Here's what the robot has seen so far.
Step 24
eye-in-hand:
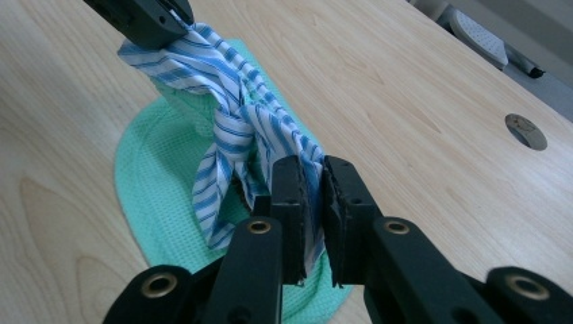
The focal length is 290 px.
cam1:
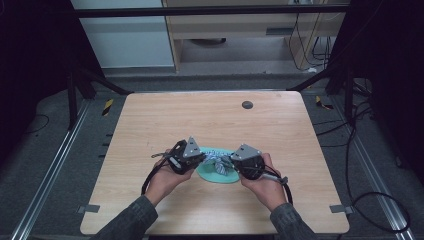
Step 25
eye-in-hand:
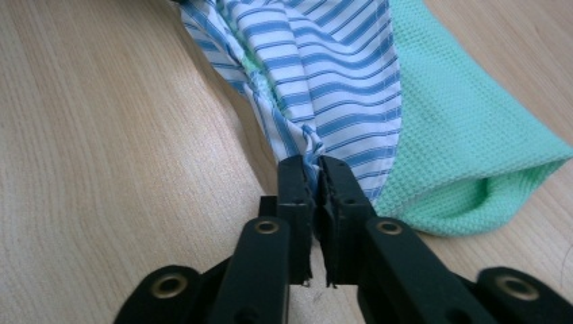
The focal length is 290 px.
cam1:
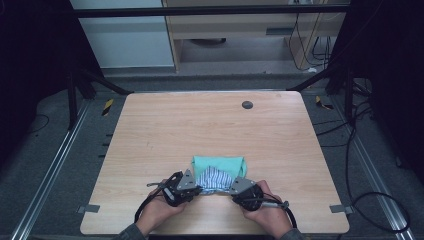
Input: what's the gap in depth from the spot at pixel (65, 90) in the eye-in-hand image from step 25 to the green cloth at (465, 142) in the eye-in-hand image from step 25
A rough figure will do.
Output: about 2 centimetres
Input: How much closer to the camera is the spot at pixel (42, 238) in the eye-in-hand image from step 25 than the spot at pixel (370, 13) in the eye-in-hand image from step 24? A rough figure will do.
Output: 27 centimetres
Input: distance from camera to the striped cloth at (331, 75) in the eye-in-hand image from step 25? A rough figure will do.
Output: about 12 centimetres
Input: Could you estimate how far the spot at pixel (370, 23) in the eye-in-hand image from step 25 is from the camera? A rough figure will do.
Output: about 13 centimetres
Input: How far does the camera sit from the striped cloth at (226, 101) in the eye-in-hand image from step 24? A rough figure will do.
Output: about 11 centimetres
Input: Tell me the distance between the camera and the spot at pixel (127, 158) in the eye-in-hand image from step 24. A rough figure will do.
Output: about 18 centimetres
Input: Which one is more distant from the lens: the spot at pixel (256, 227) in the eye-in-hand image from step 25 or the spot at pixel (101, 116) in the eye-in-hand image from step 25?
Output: the spot at pixel (101, 116) in the eye-in-hand image from step 25
